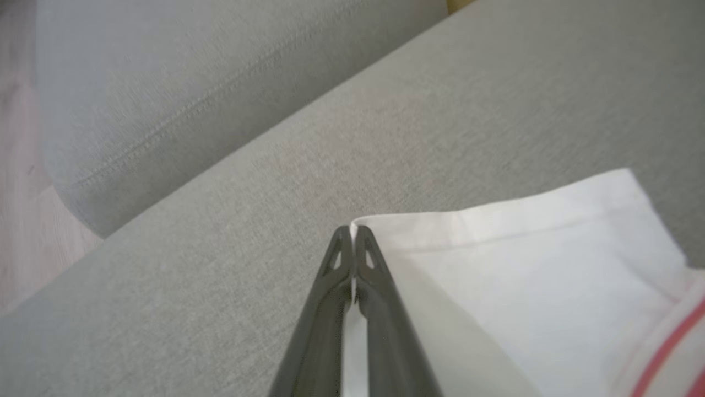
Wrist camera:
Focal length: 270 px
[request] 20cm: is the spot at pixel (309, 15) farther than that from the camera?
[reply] yes
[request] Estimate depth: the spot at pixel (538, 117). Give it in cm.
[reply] about 14.1cm
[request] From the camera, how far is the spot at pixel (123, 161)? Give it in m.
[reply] about 0.265m
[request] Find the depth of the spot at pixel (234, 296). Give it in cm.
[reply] about 13.4cm
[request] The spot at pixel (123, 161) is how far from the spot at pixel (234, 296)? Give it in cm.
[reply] about 23.6cm
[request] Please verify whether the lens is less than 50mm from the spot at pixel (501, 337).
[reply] no
